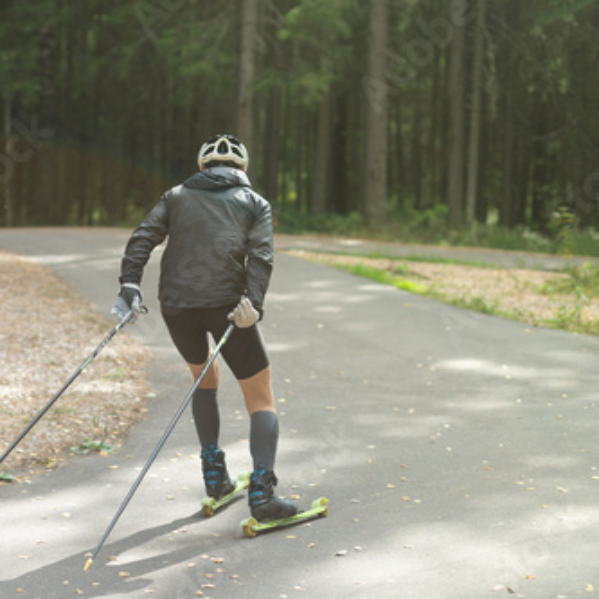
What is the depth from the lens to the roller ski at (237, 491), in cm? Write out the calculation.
Edge pixels: (202, 511), (250, 478)
True size parallel to the image plane ≈ 34.1 cm
Size in pixels = √((250 − 202)² + (511 − 478)²) = 58 px
Focal length ≈ 960 px
Distance from the camera = focal length × true size / size in pixels = 960 × 34.1 / 58 = 564.4 cm
